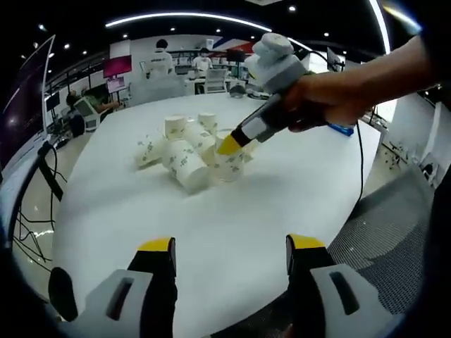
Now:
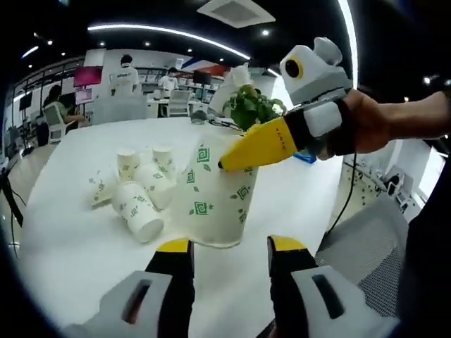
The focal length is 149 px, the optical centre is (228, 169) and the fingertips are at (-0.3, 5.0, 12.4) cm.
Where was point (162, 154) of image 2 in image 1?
[207, 118]
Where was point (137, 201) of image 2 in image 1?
[186, 153]
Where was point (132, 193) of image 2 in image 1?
[182, 148]
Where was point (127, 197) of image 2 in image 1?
[176, 150]
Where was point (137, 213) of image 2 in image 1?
[186, 162]
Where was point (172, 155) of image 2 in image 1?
[216, 120]
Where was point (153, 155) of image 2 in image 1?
[199, 119]
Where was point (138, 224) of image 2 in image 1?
[188, 171]
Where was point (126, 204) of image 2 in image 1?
[176, 157]
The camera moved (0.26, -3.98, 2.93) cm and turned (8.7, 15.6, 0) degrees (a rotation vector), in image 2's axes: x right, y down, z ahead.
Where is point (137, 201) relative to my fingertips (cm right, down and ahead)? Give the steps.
Match in image 1: (186, 153)
Lens distortion: too large to triangulate
Depth by eye ≈ 19.1 cm
Right of the camera ≈ -13.9 cm
Down from the camera ≈ 4.9 cm
From the fingertips = (right, down, depth) - fingertips = (-13.9, 4.9, 19.1) - (-0.3, 5.0, 12.4) = (-13.6, -0.1, 6.7) cm
If I closed now, would that point be between the fingertips? no
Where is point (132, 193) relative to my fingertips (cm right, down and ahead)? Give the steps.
Match in image 1: (182, 148)
Lens distortion: too large to triangulate
Depth by eye ≈ 19.7 cm
Right of the camera ≈ -15.1 cm
Down from the camera ≈ 3.9 cm
From the fingertips = (right, down, depth) - fingertips = (-15.1, 3.9, 19.7) - (-0.3, 5.0, 12.4) = (-14.8, -1.1, 7.3) cm
If I closed now, would that point be between the fingertips? no
